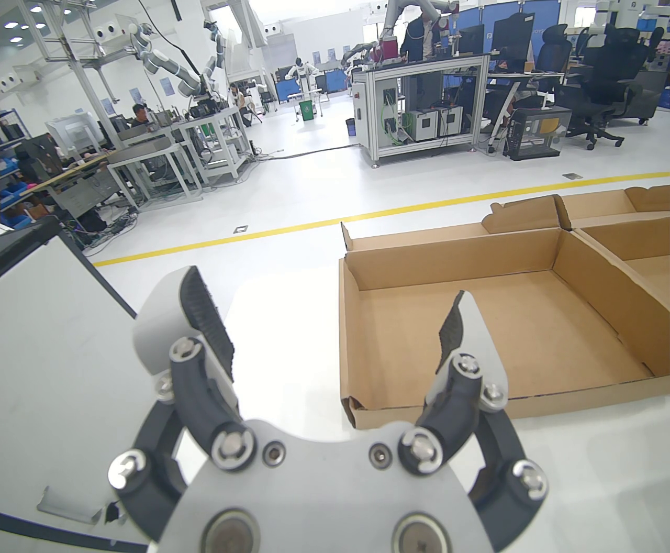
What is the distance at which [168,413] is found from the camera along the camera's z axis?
73 mm

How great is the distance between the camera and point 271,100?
5.98 metres

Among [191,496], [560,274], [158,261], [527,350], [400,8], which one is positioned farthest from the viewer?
[400,8]

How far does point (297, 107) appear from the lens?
590.5 centimetres

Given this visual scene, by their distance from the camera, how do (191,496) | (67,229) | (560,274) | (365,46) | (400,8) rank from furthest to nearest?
(365,46), (67,229), (400,8), (560,274), (191,496)

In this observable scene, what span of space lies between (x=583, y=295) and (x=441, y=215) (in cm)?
179.5

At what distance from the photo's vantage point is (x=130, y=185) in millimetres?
3534

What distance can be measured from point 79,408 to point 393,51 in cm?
354.9

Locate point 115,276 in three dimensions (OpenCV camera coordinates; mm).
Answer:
(-1840, -33, 2102)

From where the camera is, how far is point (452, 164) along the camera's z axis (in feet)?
8.53

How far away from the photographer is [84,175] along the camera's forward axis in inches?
119.02

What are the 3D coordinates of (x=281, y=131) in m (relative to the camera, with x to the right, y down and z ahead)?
(-0.899, -2.999, 4.966)

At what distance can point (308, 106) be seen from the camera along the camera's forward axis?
5.34m

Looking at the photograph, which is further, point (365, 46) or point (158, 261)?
point (365, 46)

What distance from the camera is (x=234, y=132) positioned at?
3738 mm

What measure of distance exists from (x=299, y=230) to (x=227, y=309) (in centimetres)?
91.6

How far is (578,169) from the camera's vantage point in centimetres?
215.3

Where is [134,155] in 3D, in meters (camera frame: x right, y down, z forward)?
(-2.360, -1.530, 2.933)

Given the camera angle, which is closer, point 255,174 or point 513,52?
point 513,52

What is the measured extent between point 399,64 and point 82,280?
124.74 inches

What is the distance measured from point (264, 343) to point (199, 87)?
388.7 centimetres

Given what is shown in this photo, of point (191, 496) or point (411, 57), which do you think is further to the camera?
point (411, 57)

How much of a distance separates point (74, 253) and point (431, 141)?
3.30 meters
